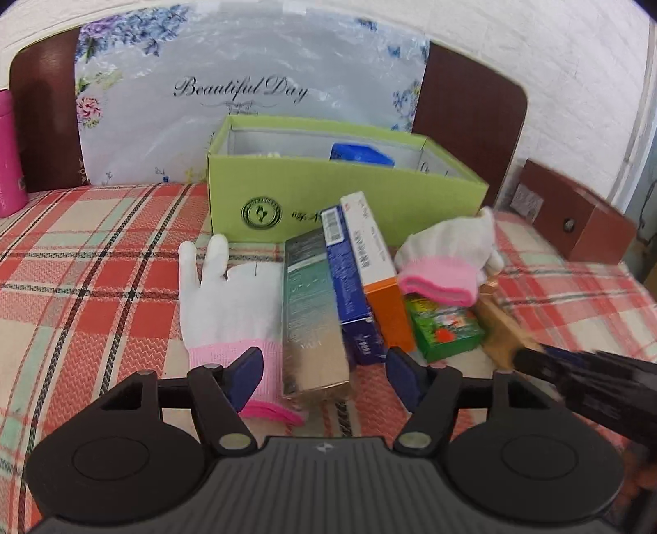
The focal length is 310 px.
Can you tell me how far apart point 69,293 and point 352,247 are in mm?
234

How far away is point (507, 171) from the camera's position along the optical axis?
44.4 cm

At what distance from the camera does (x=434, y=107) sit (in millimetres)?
365

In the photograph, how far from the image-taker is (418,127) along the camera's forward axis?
383 millimetres

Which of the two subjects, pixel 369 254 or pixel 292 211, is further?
pixel 292 211

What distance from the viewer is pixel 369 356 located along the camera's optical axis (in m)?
0.19

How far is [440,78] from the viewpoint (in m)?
0.34

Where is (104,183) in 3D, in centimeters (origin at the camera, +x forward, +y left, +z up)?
(35.2, 32.5, 14.0)

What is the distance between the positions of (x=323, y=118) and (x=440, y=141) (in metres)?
0.18

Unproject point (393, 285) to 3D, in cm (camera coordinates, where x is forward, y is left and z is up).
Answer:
(15.4, -3.6, -0.4)

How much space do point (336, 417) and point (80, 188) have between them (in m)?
0.45

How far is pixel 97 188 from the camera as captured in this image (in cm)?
32.9

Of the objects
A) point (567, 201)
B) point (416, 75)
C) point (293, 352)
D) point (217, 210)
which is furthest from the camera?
point (567, 201)

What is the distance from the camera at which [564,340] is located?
0.25m

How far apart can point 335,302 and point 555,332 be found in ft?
0.87

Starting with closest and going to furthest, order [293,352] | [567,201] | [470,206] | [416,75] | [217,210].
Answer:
[293,352] < [217,210] < [470,206] < [416,75] < [567,201]

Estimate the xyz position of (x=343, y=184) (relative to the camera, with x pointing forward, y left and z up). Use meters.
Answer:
(0.254, -0.017, 0.081)

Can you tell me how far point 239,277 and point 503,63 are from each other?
508 millimetres

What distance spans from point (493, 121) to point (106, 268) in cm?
54.5

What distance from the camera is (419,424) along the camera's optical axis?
6.6 centimetres

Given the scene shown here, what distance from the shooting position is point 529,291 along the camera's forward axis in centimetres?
30.6

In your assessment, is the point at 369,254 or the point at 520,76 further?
the point at 520,76
